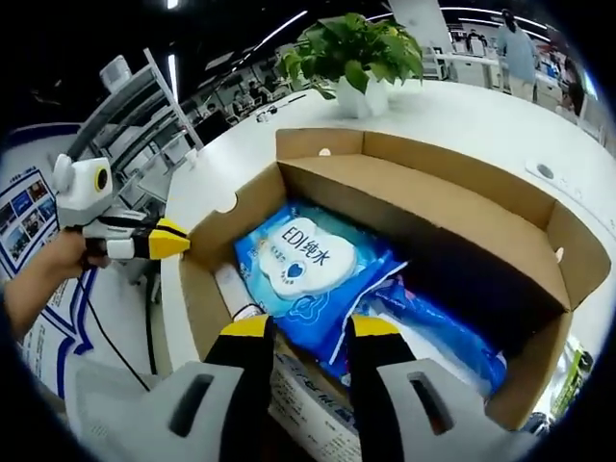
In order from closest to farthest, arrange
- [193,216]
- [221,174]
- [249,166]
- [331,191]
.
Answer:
[331,191], [193,216], [249,166], [221,174]

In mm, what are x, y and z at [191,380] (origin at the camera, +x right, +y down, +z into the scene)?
(-41, 53, 46)

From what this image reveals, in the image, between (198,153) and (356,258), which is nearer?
(356,258)

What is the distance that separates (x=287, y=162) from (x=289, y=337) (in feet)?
0.568

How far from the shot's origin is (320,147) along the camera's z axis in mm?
258

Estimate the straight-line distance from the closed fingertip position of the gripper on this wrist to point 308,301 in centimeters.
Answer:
1.8

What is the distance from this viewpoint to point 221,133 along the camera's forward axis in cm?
220.8

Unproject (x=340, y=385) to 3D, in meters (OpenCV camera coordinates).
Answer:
(0.025, 0.124, 0.123)

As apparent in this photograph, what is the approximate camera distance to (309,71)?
376mm

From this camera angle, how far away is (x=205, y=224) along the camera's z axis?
205 millimetres

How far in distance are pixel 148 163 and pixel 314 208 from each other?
2.220 m

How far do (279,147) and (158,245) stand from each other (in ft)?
0.572

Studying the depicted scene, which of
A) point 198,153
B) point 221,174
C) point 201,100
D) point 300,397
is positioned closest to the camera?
point 300,397

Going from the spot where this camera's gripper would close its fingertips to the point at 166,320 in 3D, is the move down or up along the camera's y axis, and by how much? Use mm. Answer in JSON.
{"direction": "down", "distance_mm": 97}

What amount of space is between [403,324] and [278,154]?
0.212 m

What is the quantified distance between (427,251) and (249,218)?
191mm

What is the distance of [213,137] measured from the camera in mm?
2118

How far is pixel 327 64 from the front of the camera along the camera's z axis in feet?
1.141

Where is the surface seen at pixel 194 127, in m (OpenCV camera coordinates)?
(-1.354, -1.189, 1.923)

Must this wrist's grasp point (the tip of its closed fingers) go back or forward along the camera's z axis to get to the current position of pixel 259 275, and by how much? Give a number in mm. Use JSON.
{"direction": "forward", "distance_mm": 71}

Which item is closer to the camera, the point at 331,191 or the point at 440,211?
the point at 440,211

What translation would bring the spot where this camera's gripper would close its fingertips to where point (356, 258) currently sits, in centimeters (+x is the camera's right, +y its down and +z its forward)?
(2.5, -3.2, 2.2)

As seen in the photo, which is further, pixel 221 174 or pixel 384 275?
pixel 221 174

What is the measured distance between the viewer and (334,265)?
0.153m

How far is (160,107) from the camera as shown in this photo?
2.172 meters

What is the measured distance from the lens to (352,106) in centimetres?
45.6

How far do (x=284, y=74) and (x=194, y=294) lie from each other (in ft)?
1.742
